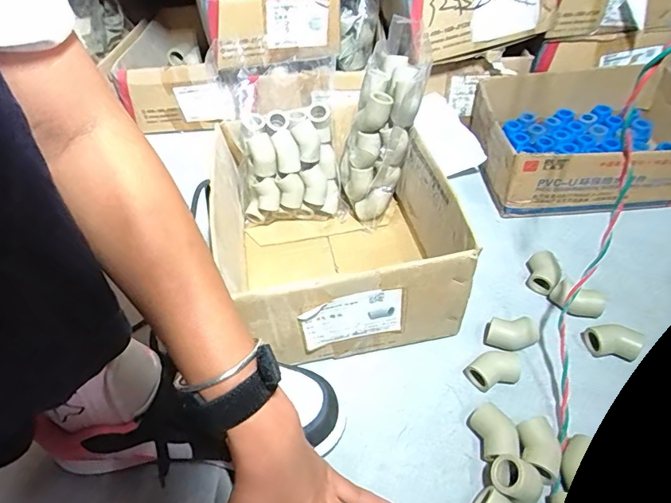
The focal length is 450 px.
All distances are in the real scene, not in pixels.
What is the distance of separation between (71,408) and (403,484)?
0.852 ft

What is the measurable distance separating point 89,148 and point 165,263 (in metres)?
0.074

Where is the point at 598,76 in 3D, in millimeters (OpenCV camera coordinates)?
(392, -260, 663)

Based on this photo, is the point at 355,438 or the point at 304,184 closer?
the point at 355,438

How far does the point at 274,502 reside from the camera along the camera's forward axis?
0.895 feet

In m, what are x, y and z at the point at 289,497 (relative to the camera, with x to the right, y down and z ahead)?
(-0.029, 0.152, 0.276)

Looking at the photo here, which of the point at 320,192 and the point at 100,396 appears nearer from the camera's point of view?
the point at 100,396

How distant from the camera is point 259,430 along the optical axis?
26.5 centimetres

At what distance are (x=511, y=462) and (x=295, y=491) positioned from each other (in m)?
0.172

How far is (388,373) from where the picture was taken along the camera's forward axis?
0.448 m

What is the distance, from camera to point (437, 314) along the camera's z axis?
1.398 ft

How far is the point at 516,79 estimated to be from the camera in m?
0.665

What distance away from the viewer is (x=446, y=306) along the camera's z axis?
418 mm

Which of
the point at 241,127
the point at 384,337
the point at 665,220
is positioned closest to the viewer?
the point at 384,337

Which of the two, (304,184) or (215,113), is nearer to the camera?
(304,184)

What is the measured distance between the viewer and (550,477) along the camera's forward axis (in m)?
0.350

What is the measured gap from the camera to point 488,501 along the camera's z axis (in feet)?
1.095

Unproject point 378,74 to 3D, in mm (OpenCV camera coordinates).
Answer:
(49, -202, 509)

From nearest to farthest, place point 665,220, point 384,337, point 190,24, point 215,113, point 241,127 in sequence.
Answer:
point 384,337 < point 241,127 < point 665,220 < point 215,113 < point 190,24

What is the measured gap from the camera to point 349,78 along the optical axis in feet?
2.129

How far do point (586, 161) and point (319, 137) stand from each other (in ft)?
1.032

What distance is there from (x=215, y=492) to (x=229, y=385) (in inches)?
6.48

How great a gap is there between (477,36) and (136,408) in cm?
60.4
